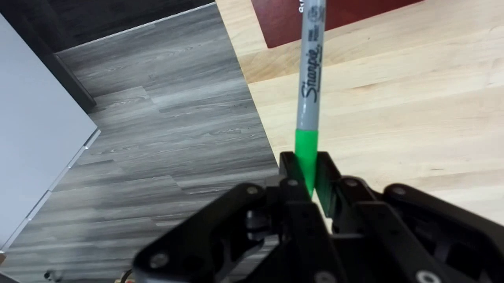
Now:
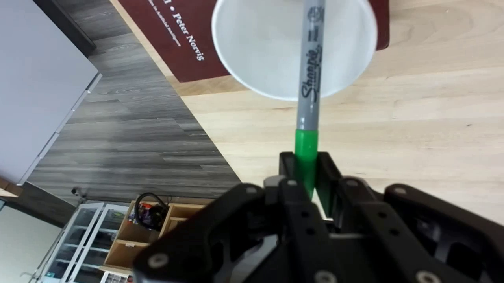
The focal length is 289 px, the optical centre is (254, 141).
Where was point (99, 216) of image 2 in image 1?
out of view
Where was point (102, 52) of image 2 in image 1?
[102, 109]
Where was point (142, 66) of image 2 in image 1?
[143, 120]
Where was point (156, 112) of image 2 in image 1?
[152, 170]
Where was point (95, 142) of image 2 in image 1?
[80, 211]
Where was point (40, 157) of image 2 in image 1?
[28, 219]
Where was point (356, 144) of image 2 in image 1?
[440, 127]
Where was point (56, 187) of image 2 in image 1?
[26, 272]
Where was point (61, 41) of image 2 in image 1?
[63, 98]
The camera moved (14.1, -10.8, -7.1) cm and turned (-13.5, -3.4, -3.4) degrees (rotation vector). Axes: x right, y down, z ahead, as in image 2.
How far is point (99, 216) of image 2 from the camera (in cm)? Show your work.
Same point in image 1: out of view, so can't triangulate
Depth by eye ≈ 542.1 cm
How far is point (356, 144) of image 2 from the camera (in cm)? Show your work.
Same point in image 1: (440, 127)
Lens distortion: small
Corrected for the turn = (440, 127) rotated by (13.5, 3.4, 3.4) degrees = (475, 67)
Disparity in x = 475 − 356 = 119 px
Pixels from centre = 475 − 254 = 221 px
Depth = (focal length × move right − pixels from centre × move ahead) ÷ disparity = (289 × 14.1 − 221 × (-7.1)) ÷ 119 = (4074.9 − (-1569.1)) ÷ 119 = 5644 ÷ 119 = 47.4 cm
